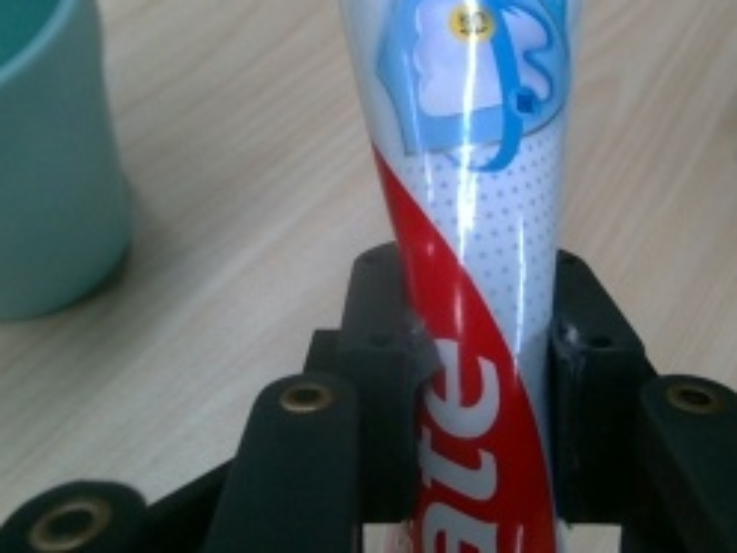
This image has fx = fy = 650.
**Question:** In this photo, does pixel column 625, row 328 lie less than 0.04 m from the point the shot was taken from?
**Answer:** no

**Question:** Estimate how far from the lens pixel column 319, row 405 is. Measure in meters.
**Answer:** ~0.071 m

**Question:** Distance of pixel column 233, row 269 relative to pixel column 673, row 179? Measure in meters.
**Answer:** ~0.183 m

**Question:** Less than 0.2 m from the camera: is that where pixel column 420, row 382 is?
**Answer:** yes

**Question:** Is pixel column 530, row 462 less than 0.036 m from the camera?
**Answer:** no

